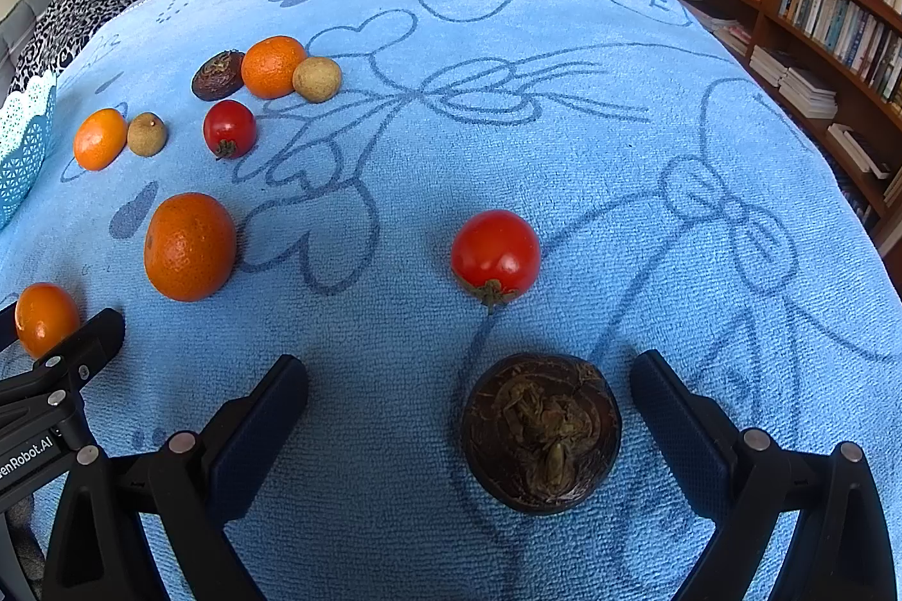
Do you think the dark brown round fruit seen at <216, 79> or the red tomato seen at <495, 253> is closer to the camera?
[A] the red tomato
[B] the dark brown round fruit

A

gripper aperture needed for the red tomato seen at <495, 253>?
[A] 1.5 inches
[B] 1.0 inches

B

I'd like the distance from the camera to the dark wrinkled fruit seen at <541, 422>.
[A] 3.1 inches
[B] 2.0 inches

A

